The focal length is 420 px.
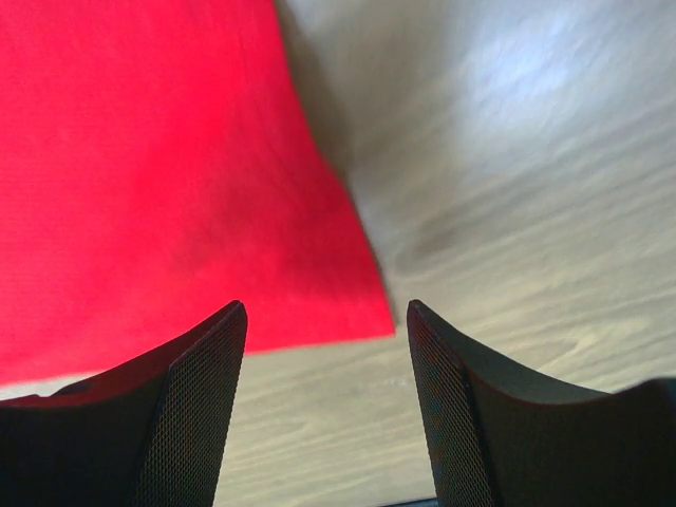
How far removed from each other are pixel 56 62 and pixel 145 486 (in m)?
0.131

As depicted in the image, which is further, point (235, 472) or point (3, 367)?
point (235, 472)

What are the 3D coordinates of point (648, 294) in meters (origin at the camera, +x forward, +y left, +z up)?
(0.165, -0.124, -0.015)

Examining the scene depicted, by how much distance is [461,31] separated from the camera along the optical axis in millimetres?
117

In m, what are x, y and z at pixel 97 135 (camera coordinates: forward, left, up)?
(0.146, 0.087, 0.043)

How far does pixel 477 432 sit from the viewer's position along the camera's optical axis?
0.075 meters

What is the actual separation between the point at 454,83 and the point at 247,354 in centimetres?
15.7

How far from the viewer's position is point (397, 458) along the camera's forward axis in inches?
10.16

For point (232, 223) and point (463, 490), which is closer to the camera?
point (463, 490)

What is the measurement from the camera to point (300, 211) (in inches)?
6.22

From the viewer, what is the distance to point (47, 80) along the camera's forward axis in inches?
5.34

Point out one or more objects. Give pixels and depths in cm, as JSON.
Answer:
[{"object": "red t-shirt", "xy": [158, 180], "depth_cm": 15.5}]

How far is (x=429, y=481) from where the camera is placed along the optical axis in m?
0.271

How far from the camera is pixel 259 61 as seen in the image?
0.127 metres

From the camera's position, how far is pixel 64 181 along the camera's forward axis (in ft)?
0.520

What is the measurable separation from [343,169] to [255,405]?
156 mm

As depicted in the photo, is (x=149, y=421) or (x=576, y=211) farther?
(x=576, y=211)

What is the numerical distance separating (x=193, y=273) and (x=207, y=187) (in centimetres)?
4.5
